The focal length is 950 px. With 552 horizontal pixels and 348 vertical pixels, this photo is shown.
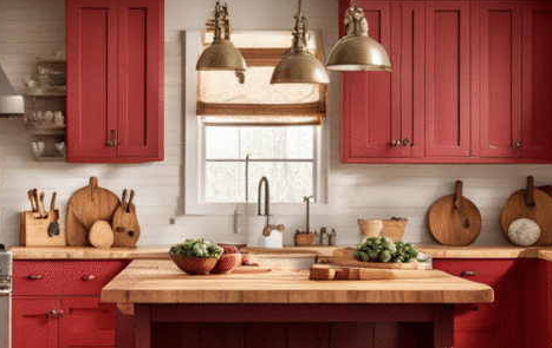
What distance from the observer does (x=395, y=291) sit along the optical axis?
12.1 ft

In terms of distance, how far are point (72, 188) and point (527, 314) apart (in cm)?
305

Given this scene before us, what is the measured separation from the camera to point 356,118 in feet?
20.6

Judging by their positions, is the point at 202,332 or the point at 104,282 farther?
the point at 104,282

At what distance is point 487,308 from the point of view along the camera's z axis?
601cm

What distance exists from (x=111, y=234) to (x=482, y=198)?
2521mm

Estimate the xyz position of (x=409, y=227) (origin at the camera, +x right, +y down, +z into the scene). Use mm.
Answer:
(901, 366, 6584)

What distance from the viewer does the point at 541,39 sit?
6.43 m

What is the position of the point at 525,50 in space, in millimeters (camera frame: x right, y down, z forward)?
(1600, -796, 6409)

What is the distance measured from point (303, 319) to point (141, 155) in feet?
8.75

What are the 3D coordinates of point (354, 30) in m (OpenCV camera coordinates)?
(0.34, -0.63, 4.27)

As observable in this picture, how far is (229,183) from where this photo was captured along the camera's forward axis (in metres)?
6.64

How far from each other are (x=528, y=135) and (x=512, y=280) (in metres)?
0.99

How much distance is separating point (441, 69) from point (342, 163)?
896 millimetres

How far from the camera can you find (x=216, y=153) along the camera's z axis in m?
6.64

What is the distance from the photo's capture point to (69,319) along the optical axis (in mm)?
5747

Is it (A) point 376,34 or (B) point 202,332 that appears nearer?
(B) point 202,332

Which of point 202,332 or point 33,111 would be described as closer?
point 202,332

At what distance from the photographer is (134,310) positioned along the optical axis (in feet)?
12.1

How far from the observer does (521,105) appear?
6.39 metres

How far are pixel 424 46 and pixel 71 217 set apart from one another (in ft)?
8.49
